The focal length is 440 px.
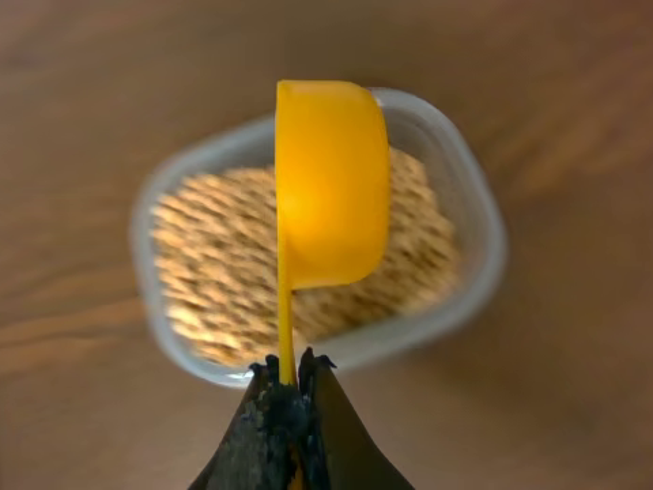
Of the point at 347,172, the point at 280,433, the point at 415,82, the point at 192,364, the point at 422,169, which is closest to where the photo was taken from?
the point at 280,433

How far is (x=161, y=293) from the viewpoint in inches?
7.69

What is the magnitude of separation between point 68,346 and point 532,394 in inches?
10.73

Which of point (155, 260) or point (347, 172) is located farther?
point (155, 260)

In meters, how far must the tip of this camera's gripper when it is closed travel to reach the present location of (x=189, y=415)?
0.182

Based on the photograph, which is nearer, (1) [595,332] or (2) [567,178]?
(1) [595,332]

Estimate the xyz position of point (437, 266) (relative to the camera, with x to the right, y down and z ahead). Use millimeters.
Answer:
(54, 10, 226)

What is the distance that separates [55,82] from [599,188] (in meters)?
0.383

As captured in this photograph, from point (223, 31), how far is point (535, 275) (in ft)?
0.884

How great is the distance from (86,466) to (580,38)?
1.339ft

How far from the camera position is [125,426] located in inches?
9.81

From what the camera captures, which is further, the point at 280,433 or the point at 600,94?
the point at 600,94

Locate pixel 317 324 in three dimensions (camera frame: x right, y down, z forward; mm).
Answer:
(-5, 36, 204)

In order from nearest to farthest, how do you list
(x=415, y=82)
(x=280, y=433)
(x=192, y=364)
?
(x=280, y=433)
(x=192, y=364)
(x=415, y=82)

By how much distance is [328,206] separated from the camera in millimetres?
102

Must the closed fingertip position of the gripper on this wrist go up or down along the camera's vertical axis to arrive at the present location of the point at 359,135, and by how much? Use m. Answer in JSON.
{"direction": "up", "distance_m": 0.060}

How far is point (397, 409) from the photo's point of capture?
247mm

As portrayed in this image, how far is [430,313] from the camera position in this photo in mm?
192

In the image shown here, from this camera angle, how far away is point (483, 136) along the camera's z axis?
28.8 centimetres

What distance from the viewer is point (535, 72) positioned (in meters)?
0.299

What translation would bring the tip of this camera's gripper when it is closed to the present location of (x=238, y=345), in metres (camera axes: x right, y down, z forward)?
(-0.029, 0.010, 0.099)

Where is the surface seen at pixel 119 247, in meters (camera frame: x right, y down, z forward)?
(-0.138, 0.001, 0.280)

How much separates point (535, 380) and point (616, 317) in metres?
0.057

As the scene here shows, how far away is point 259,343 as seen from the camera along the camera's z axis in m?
0.195

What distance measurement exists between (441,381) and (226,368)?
125mm

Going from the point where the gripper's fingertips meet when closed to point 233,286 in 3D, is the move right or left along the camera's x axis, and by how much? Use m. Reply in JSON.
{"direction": "left", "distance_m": 0.033}

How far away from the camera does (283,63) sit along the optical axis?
31.1 centimetres
